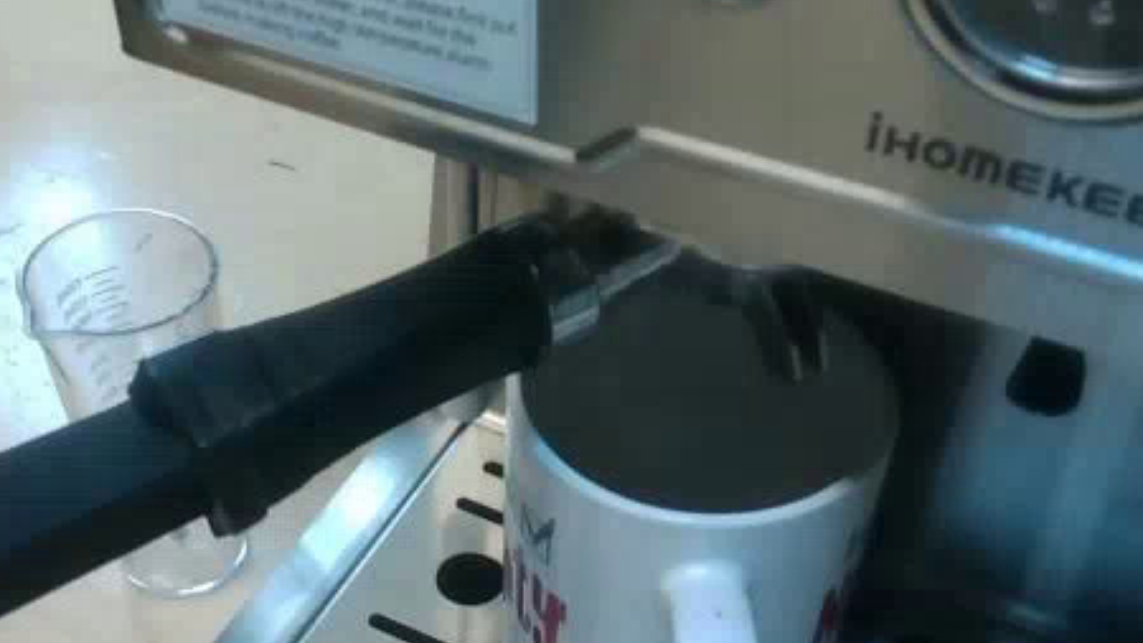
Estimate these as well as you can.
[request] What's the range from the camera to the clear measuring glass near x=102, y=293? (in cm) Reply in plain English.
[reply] About 43.0cm from the camera.
